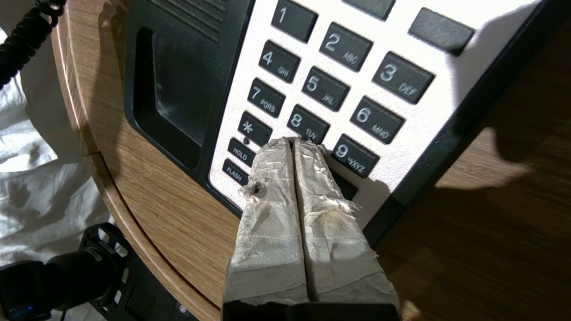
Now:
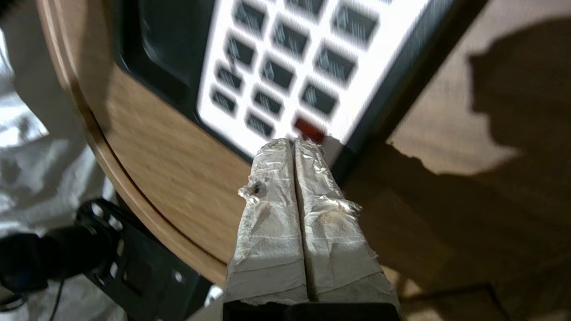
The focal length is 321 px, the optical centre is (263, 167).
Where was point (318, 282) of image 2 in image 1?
on the gripper
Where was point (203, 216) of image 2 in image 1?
[210, 269]
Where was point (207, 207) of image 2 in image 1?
[215, 260]
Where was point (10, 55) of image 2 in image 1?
[23, 83]
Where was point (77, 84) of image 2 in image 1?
[87, 127]
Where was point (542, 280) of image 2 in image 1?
out of view
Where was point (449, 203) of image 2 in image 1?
[471, 289]
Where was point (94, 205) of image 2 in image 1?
[100, 230]
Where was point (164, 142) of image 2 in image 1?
[173, 192]
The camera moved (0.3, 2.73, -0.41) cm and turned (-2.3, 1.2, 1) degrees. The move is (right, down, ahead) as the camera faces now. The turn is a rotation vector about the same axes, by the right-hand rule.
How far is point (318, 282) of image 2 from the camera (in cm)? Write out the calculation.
In image 1: it moves with the camera, so can't triangulate
Depth by eye ~ 6.8 cm
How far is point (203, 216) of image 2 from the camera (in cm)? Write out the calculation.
In image 1: (210, 269)
Lens distortion: small
With the camera's turn undone = (210, 269) rotated by (2.3, -1.2, -1) degrees = (205, 256)
Disparity in y = 256 - 216 = 40 px
Pixels from centre = 256 - 167 = 89 px
Depth = (focal length * move down - pixels from centre * move ahead) / disparity = (321 * 2.73 - 89 * (-0.41)) / 40 = (876.33 - (-36.49)) / 40 = 912.82 / 40 = 22.8 cm
